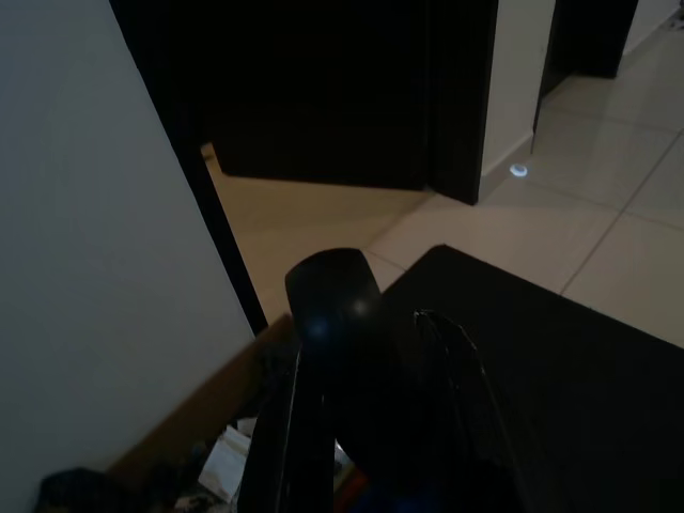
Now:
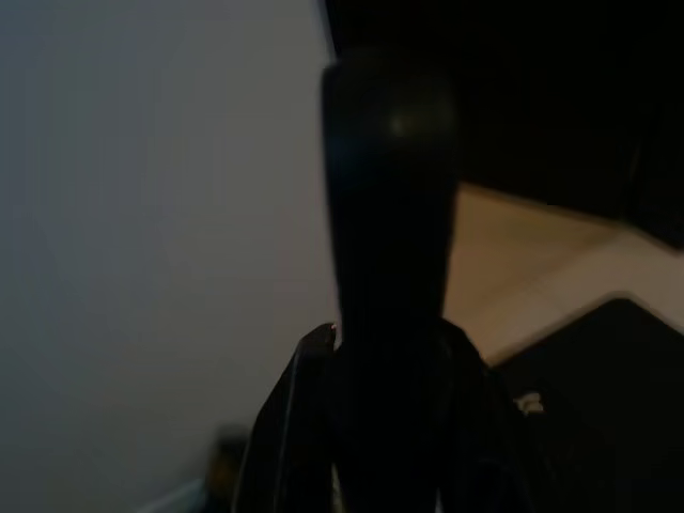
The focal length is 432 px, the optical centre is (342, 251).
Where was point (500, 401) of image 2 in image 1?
on the gripper
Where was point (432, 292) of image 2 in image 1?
on the gripper
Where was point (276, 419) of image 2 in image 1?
on the gripper
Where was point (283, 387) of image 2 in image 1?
on the gripper
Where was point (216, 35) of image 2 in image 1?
out of view
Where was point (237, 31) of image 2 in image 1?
out of view
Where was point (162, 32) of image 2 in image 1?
out of view
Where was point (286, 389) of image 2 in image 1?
on the gripper
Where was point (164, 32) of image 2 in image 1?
out of view
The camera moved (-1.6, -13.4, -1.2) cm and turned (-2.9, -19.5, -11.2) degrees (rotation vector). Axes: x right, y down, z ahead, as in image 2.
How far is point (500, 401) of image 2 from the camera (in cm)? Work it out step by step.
Same point in image 1: it moves with the camera, so can't triangulate
Depth by eye ≈ 6.8 cm
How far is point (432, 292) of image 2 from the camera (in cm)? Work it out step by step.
Same point in image 1: it moves with the camera, so can't triangulate
Depth by eye ≈ 6.4 cm
